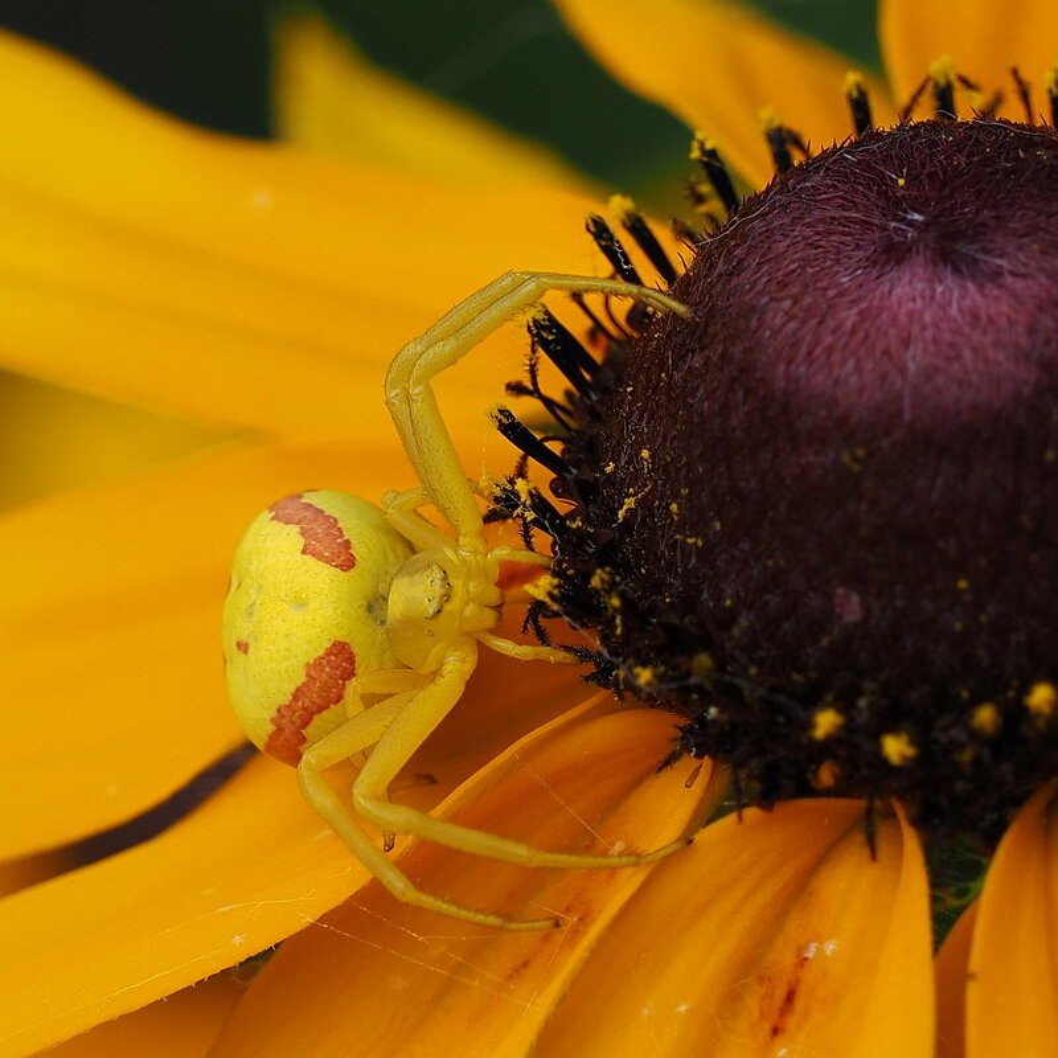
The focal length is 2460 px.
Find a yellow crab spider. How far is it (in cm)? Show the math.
Pixel: (388, 611)
Endpoints: (345, 844), (467, 299)
Apparent size = √((467 - 345)² + (844 - 299)²) = 558 px
Actual size ≈ 1.4 cm
Distance from the camera = focal length × actual size / apparent size = 2460 × 1.4 / 558 = 6.2 cm
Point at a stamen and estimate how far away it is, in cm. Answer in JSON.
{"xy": [564, 351], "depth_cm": 6.5}
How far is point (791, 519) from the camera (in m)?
0.055
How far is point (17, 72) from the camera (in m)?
0.075
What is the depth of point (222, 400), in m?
0.070
